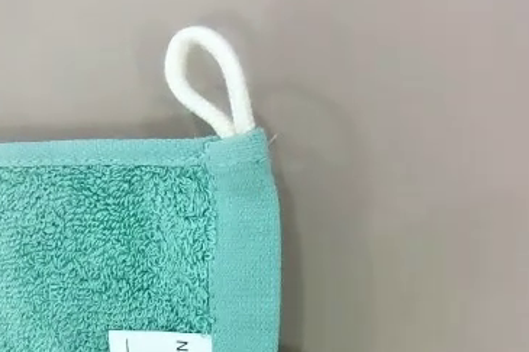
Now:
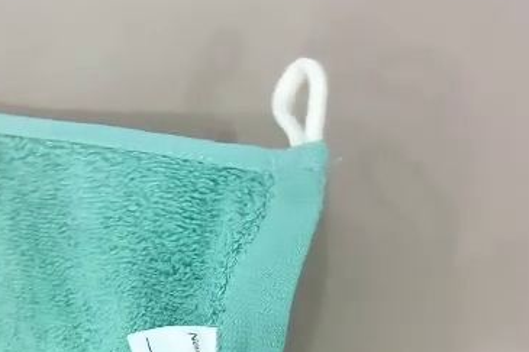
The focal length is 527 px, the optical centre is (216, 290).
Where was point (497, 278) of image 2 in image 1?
out of view
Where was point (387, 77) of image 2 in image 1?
out of view
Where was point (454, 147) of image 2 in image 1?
out of view
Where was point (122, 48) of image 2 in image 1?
[179, 0]
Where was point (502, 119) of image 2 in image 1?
out of view
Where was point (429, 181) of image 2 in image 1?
out of view
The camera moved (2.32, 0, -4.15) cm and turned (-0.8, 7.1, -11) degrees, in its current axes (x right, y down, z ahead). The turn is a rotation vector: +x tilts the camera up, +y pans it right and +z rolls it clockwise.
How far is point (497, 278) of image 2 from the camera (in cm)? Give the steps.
In image 1: out of view, so can't triangulate
Depth ≈ 18.6 cm
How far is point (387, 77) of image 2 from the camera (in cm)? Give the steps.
In image 1: out of view, so can't triangulate
Depth ≈ 17.2 cm
